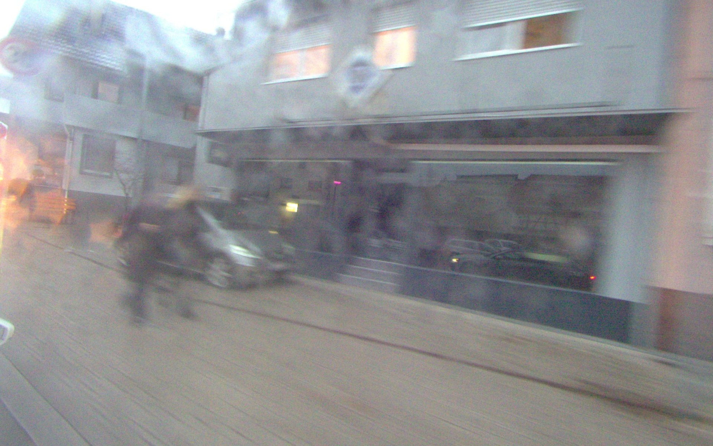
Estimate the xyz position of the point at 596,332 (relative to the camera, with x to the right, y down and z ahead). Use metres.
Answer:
(3.84, 1.54, 5.89)

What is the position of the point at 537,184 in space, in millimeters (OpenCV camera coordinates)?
(5299, -1369, 10833)

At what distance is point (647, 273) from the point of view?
564 cm

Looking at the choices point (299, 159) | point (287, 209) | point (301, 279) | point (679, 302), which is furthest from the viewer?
point (287, 209)

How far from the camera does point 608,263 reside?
5.89m

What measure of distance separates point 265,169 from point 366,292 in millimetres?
5476

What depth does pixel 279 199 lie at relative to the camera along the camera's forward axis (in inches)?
454

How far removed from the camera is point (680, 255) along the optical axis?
18.0 ft

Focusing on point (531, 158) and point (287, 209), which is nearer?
point (531, 158)

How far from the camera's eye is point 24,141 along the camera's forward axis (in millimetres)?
15454

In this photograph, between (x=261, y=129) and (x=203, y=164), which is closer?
(x=261, y=129)

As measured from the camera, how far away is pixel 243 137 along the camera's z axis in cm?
926

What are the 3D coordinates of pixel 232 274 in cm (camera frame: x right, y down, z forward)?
(-218, 70, 635)

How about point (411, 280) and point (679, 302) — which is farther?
point (411, 280)

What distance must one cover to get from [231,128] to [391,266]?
484 centimetres

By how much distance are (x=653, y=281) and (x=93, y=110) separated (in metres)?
18.9

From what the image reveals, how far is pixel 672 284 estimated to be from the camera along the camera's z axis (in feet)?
18.1

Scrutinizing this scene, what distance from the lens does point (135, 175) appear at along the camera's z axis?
13.3m

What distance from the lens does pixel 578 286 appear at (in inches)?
269

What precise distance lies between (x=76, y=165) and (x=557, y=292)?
17791 mm

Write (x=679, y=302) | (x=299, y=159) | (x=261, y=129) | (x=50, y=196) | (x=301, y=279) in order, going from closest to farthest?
1. (x=679, y=302)
2. (x=301, y=279)
3. (x=261, y=129)
4. (x=299, y=159)
5. (x=50, y=196)

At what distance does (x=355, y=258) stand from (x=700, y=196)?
6.09 m

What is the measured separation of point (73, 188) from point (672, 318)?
19.3 m
